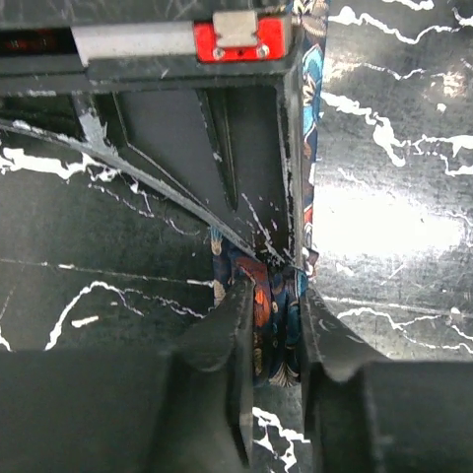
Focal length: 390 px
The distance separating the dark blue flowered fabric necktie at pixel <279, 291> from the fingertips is 11 millimeters.
